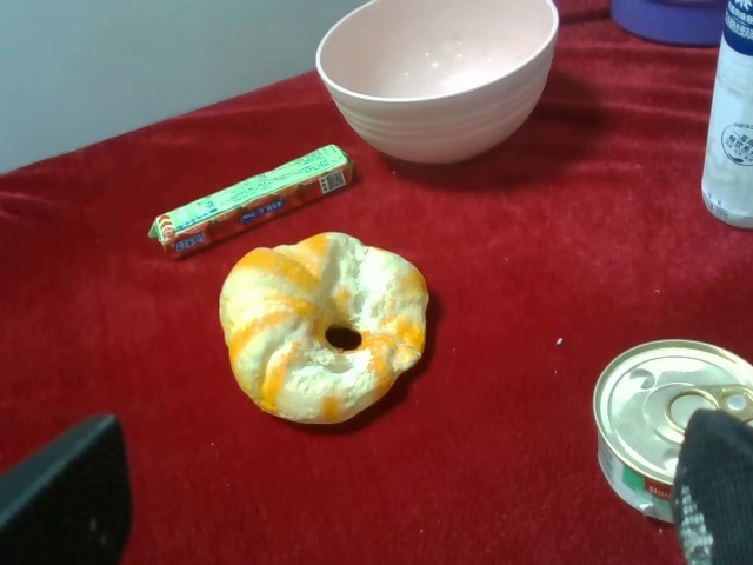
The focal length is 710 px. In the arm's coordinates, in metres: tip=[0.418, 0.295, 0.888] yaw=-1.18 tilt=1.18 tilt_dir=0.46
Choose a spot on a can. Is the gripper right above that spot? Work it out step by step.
Can: pixel (650, 391)
Going straight down, the gripper lands: below the image
Error right in the image ≈ 0.079 m
Error up in the image ≈ 0.099 m
Image right, in the arm's axes = (cos(yaw), sin(yaw)) = (cos(-1.18), sin(-1.18)) = (0.381, -0.925)
Image up, in the arm's axes = (-sin(yaw), cos(yaw)) = (0.925, 0.381)
Move = error right × image right + error up × image up = 0.079 × (0.381, -0.925) + 0.099 × (0.925, 0.381) = (0.122, -0.035) m
Target = tip + move = (0.418, 0.295) + (0.122, -0.035) = (0.540, 0.260) m
Length of the move = √(0.122² + (-0.035)²) = 0.127 m
Lined up (within 0.02 m)? 0.127 ≥ 0.02, so no
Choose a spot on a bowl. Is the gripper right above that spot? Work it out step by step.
Bowl: pixel (432, 79)
Going straight down, the gripper lands: below the image
Error right in the image ≈ 0.008 m
Error up in the image ≈ 0.397 m
Image right, in the arm's axes = (cos(yaw), sin(yaw)) = (cos(-1.18), sin(-1.18)) = (0.381, -0.925)
Image up, in the arm's axes = (-sin(yaw), cos(yaw)) = (0.925, 0.381)
Move = error right × image right + error up × image up = 0.008 × (0.381, -0.925) + 0.397 × (0.925, 0.381) = (0.370, 0.144) m
Target = tip + move = (0.418, 0.295) + (0.370, 0.144) = (0.788, 0.439) m
Length of the move = √(0.370² + 0.144²) = 0.397 m
Lined up (within 0.02 m)? 0.397 ≥ 0.02, so no
